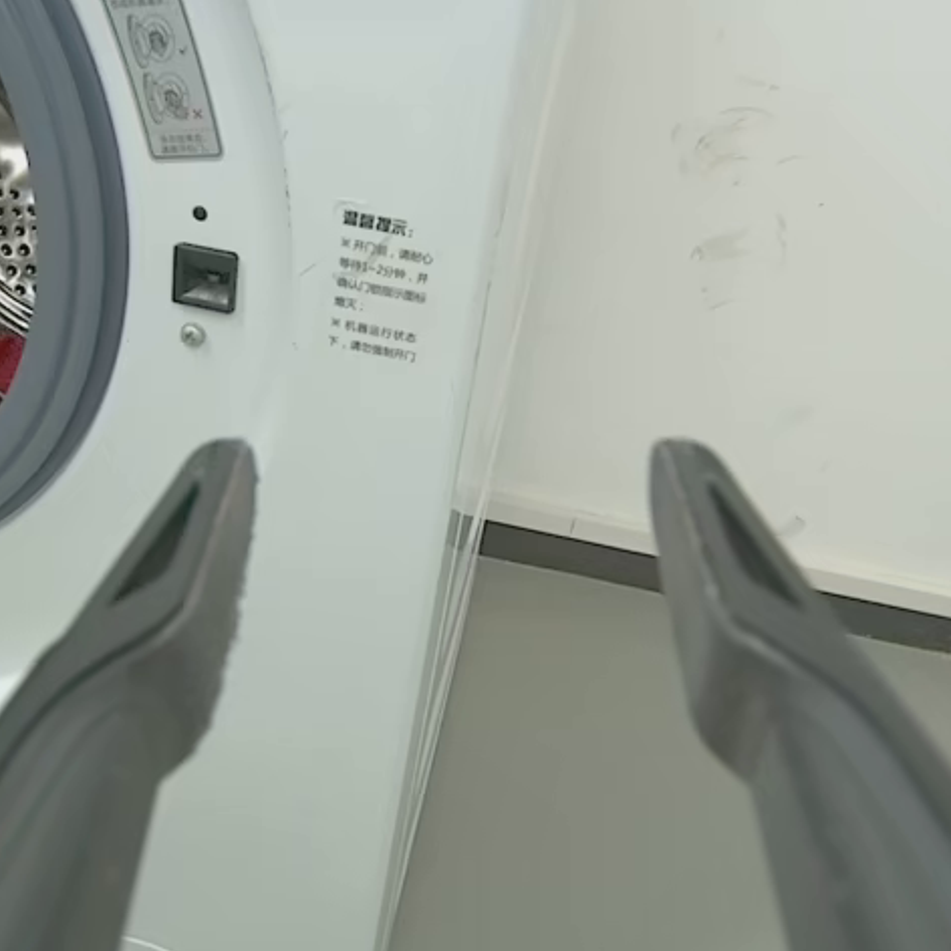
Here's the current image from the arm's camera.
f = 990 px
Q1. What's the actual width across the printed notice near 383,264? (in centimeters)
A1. Around 3.1 centimeters

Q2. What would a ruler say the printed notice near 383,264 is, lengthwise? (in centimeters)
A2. Around 4.7 centimeters

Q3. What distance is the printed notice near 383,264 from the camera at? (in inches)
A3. Around 12.2 inches

